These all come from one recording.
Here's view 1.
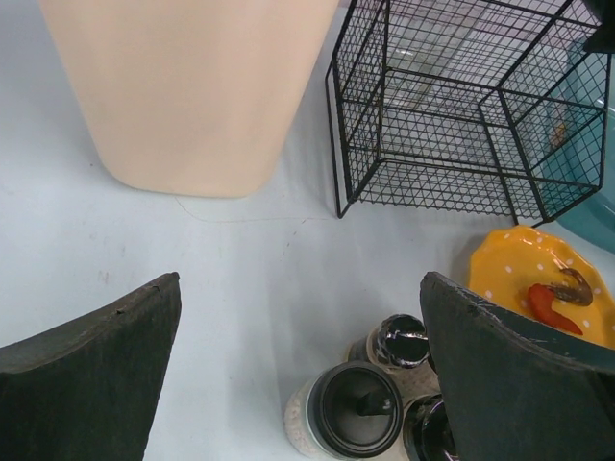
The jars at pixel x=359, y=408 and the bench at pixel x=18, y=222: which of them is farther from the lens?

bench

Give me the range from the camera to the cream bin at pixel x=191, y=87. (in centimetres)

28.9

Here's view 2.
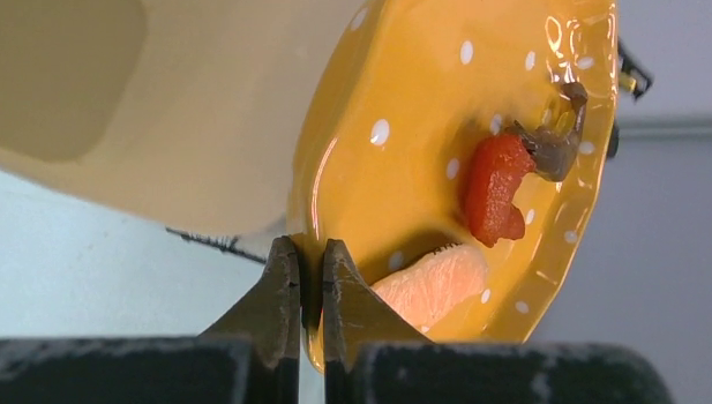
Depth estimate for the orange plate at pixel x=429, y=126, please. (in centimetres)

17.3

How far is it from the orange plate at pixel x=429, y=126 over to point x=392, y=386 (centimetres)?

14.7

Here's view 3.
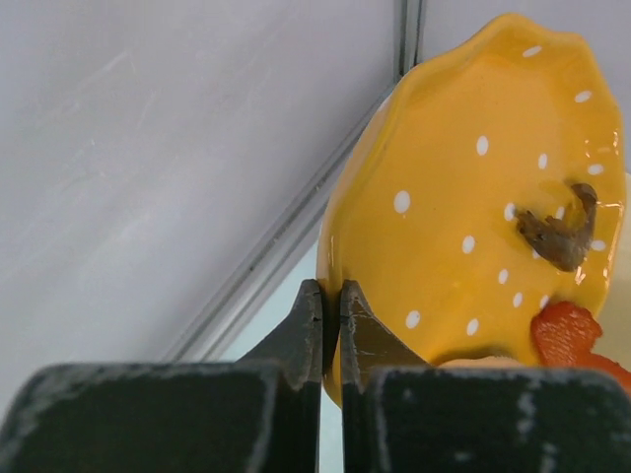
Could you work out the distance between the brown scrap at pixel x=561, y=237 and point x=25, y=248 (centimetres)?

35.6

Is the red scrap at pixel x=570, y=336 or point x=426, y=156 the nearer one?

point x=426, y=156

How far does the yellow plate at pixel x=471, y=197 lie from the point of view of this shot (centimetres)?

18.0

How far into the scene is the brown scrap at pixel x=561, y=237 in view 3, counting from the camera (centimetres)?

21.2

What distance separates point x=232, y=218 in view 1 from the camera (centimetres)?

43.7

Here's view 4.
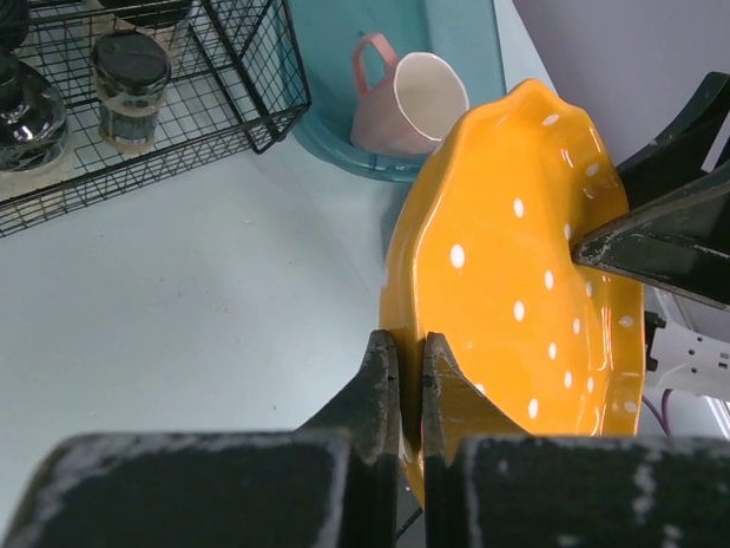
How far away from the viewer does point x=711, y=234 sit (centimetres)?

21.8

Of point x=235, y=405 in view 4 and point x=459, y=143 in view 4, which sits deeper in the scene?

point x=235, y=405 in view 4

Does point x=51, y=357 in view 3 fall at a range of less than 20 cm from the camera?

No.

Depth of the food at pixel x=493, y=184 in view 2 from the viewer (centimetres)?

19.1

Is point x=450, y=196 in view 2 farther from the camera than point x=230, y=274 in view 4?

No.

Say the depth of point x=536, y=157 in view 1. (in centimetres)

53.5

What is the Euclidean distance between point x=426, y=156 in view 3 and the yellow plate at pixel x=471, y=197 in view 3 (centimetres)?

3.5

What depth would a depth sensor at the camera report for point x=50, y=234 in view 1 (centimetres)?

38.3

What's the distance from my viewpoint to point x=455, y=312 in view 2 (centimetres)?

21.7

